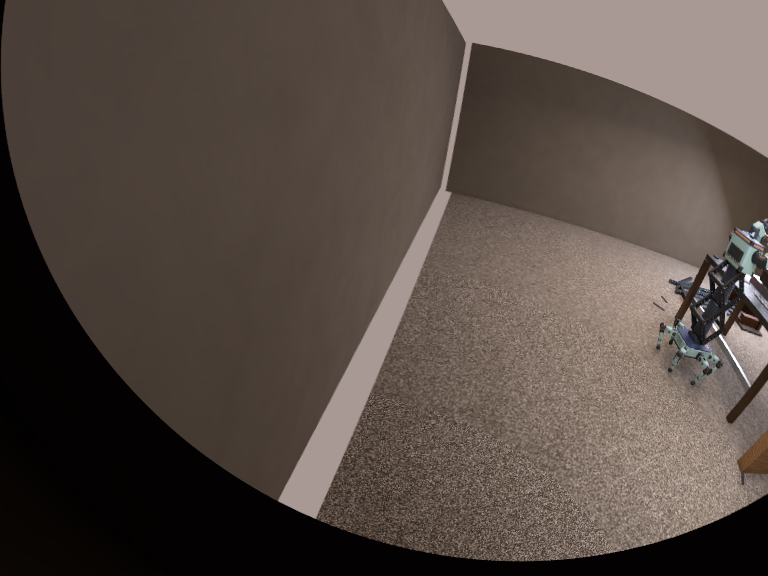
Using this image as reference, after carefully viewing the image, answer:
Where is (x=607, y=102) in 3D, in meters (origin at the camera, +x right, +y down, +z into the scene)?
(3.280, -2.723, 4.266)

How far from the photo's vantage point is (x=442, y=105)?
367.2 centimetres

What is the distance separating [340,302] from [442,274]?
1851mm

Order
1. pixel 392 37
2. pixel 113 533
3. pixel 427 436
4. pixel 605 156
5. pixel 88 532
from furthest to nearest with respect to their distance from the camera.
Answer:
pixel 605 156, pixel 427 436, pixel 392 37, pixel 113 533, pixel 88 532

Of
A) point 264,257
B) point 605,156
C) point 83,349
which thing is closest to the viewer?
point 83,349

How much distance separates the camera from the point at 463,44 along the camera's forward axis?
14.154 ft

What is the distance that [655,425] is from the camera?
206.1 cm

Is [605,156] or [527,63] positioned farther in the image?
[605,156]

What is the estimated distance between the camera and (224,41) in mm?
533

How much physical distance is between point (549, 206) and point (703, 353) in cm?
351.3

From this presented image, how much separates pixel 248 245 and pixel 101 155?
48.2 centimetres

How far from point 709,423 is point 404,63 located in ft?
11.373

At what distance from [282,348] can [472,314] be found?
2.065m

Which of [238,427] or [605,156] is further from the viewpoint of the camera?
[605,156]

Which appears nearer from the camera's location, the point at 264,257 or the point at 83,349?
the point at 83,349

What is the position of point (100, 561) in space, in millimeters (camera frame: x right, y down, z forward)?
(-450, 434, 346)

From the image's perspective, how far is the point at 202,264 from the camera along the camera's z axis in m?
0.694

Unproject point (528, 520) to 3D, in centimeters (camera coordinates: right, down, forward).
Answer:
(73.2, 117.8, 151.9)

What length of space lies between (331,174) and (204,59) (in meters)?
0.757

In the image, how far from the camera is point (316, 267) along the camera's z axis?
135.5 cm

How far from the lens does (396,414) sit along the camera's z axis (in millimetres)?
2055

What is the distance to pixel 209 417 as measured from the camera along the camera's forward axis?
2.727 ft

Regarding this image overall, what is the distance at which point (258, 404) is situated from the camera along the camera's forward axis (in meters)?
1.116
